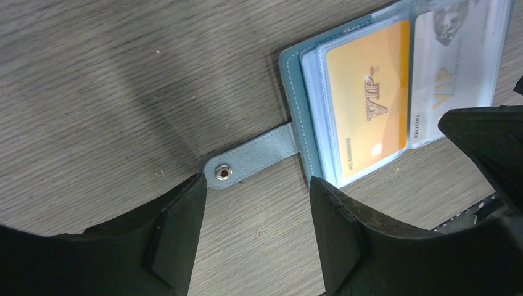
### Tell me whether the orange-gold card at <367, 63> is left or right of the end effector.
right

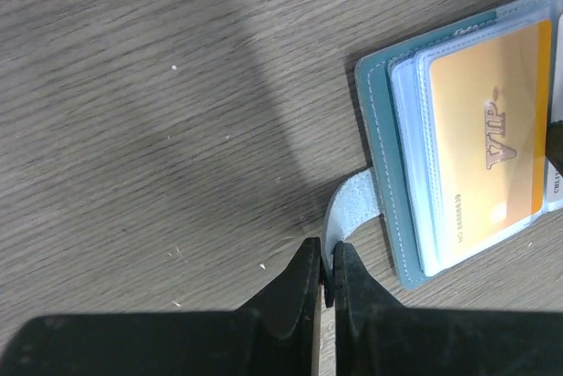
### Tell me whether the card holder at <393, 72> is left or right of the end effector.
right

